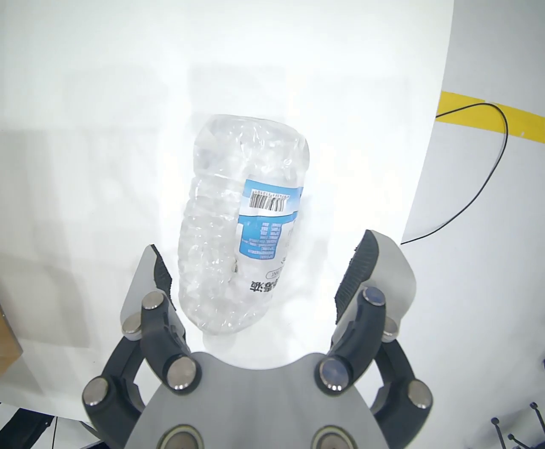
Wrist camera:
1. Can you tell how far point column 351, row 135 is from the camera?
About 15.1 cm
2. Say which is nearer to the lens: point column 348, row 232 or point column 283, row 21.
Point column 283, row 21
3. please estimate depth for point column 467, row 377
About 118.9 cm
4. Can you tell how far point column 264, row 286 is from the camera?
About 13.3 cm
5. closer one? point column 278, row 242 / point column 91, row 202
Point column 278, row 242
